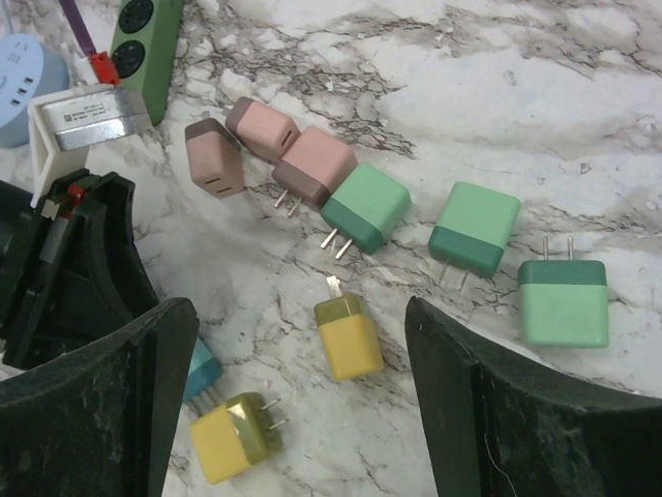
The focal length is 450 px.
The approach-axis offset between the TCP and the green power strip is 0.31 m.
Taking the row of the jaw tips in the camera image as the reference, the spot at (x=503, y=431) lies below it.
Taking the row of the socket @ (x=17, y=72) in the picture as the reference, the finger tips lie below it.
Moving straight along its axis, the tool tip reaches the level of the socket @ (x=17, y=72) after 0.32 m.
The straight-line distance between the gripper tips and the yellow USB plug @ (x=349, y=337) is 0.11 m.
